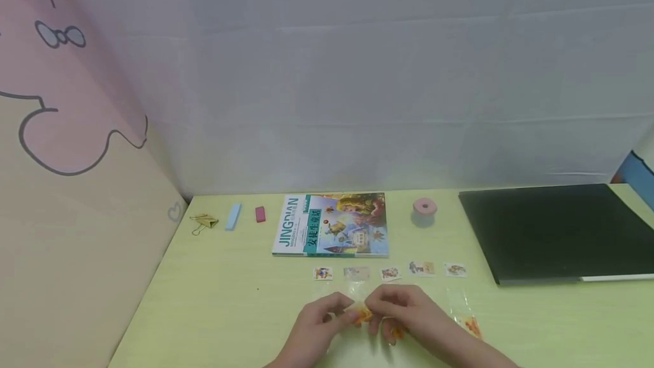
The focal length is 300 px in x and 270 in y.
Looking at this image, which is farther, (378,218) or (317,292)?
(378,218)

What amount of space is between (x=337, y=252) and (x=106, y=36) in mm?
575

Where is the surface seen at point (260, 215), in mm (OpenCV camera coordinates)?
(-154, 79, 700)

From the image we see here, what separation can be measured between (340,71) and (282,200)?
1.140ft

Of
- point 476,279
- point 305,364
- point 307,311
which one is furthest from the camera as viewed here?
point 476,279

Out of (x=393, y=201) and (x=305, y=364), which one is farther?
(x=393, y=201)

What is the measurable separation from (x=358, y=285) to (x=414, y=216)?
0.640 ft

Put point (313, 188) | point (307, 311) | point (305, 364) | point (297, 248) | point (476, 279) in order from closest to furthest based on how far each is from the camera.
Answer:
point (305, 364) < point (307, 311) < point (476, 279) < point (297, 248) < point (313, 188)

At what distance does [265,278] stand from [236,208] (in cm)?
21.9

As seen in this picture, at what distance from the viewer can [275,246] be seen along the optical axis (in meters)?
0.628

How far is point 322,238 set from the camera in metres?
0.626

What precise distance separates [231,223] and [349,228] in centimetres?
27.3

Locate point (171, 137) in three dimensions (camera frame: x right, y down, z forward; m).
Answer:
(-0.331, -0.108, 0.638)

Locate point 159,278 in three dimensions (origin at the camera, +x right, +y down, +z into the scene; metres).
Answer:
(-0.339, 0.210, 0.611)

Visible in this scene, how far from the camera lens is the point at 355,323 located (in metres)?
0.454

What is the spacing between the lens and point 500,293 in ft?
1.706

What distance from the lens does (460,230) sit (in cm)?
61.5

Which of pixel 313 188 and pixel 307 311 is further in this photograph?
pixel 313 188

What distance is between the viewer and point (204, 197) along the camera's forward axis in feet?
2.511

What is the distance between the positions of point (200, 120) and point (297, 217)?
11.80 inches

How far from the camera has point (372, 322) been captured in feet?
1.488

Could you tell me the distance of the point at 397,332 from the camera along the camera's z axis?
0.504 meters

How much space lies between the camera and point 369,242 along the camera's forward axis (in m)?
0.607
